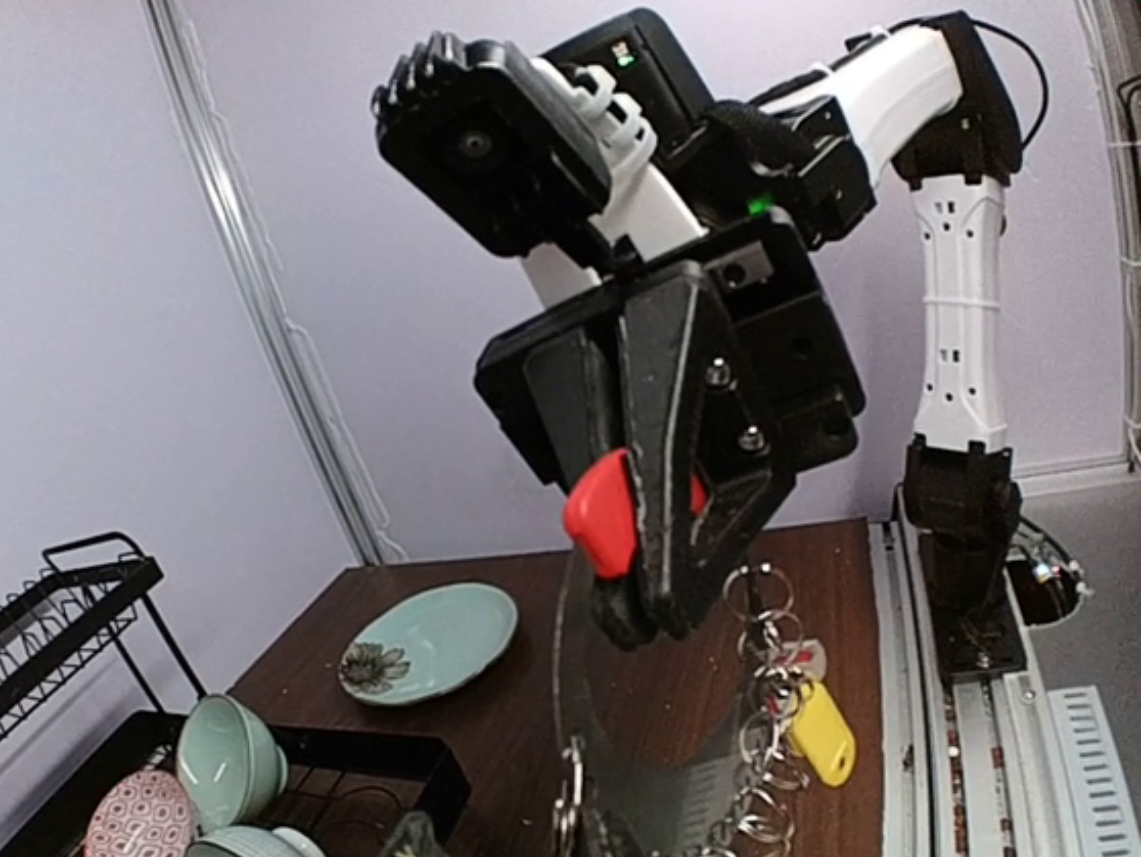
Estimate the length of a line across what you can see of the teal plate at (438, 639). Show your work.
Real span ≈ 19.3 cm
Edges: (343, 688), (511, 604)
Span in pixels = √((511 - 343)² + (688 - 604)²) = 188 px
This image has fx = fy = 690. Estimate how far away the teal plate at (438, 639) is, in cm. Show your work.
Depth = focal length · real span / span in pixels = 690 · 19.3 / 188 = 70.8 cm
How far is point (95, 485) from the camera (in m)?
0.65
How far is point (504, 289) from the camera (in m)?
0.76
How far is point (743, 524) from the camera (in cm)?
15.3
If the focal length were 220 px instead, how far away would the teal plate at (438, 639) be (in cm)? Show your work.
Depth = focal length · real span / span in pixels = 220 · 19.3 / 188 = 22.6 cm
